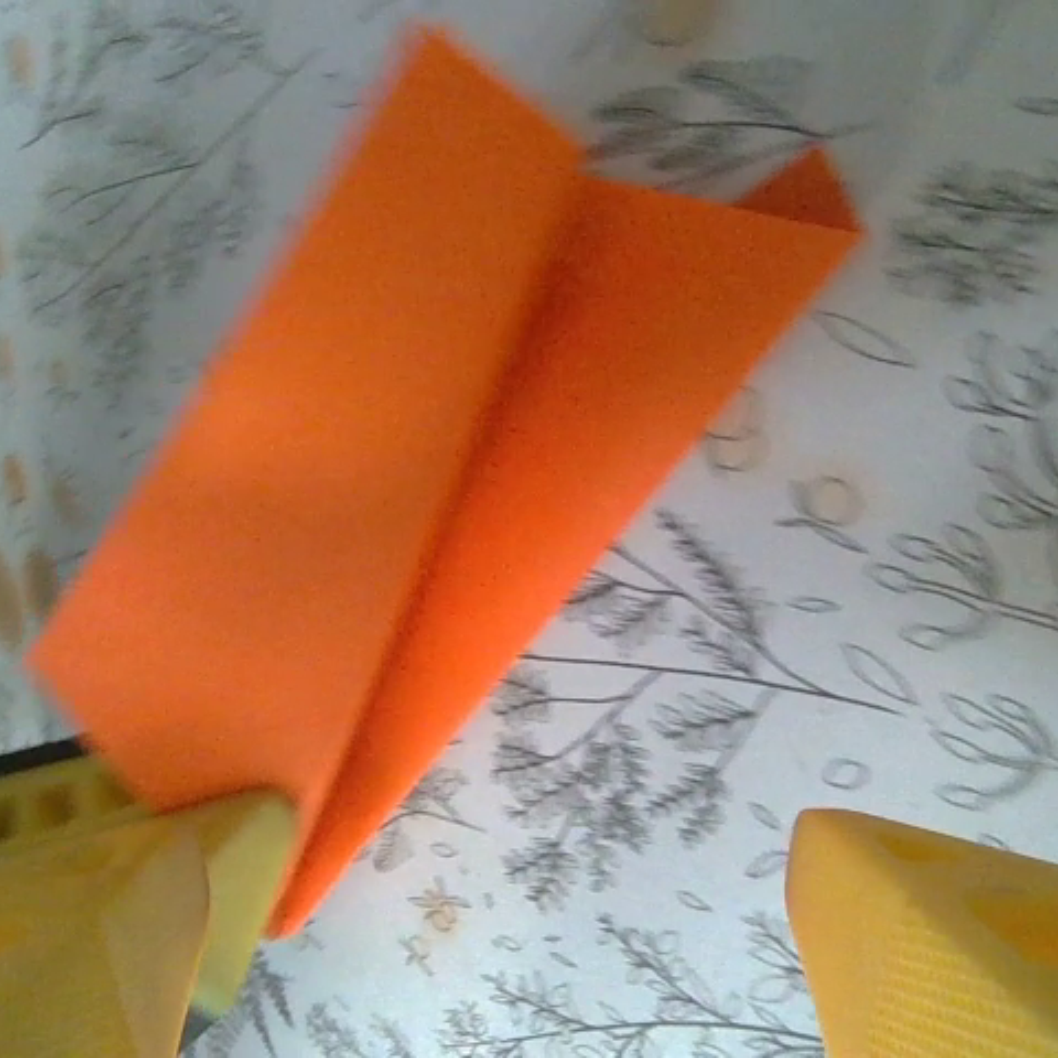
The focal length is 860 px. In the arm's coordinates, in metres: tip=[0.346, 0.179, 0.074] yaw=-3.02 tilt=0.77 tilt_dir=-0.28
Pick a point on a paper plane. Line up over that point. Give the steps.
Paper plane: pixel (437, 463)
Going straight down, the gripper lands at: (743, 700)
Offset right in the image: about -0.033 m
Offset up in the image: about 0.039 m
Image right, in the arm's axes = (cos(yaw), sin(yaw)) = (cos(-3.02), sin(-3.02)) = (-0.993, -0.121)
Image up, in the arm's axes = (-sin(yaw), cos(yaw)) = (0.121, -0.993)
Move = offset right * image right + offset up * image up = -0.033 * (-0.993, -0.121) + 0.039 * (0.121, -0.993) = (0.037, -0.035) m
Target = tip + move = (0.346, 0.179) + (0.037, -0.035) = (0.383, 0.144) m
Distance to move = sqrt(0.037^2 + (-0.035)^2) = 0.051 m
Lined up before moving (within 0.02 m)? 0.051 >= 0.02, so no
